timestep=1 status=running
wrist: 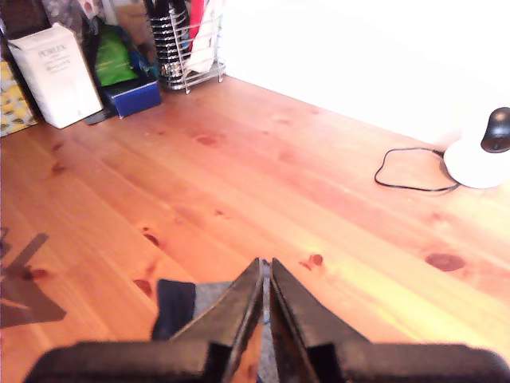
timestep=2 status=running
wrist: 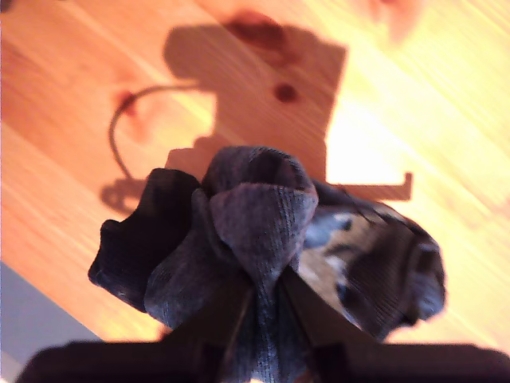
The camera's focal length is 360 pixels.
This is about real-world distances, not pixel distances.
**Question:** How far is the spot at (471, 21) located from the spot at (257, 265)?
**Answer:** Around 8.1 in

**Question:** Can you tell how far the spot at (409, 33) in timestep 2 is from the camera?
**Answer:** Around 8.5 in

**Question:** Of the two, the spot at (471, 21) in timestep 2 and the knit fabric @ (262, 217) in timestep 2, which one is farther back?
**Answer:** The spot at (471, 21) in timestep 2

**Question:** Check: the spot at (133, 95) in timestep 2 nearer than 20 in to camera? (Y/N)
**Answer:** Y

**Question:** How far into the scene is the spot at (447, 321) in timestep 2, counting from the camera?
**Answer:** Around 9.6 in

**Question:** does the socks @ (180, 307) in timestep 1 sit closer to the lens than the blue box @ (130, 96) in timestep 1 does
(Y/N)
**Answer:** Y

